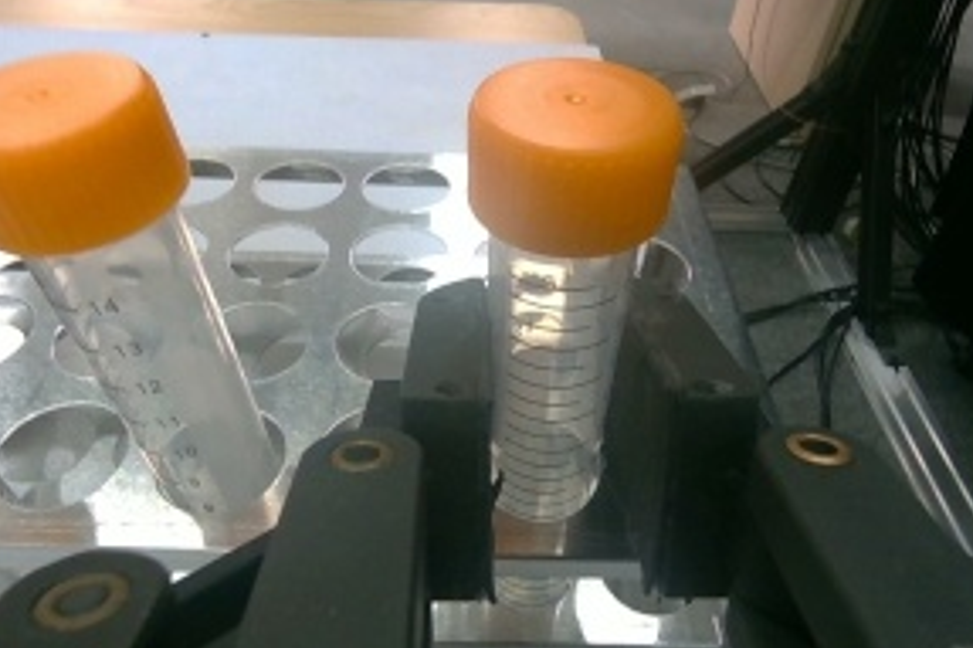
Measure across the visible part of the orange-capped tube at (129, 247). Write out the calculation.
Real span: about 5.4 cm
Opposite edges: (5, 67), (280, 466)
Apparent span = sqrt((280 - 5)^2 + (466 - 67)^2) = 485 px
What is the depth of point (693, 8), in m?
2.19
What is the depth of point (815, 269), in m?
1.45
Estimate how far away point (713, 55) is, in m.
1.97
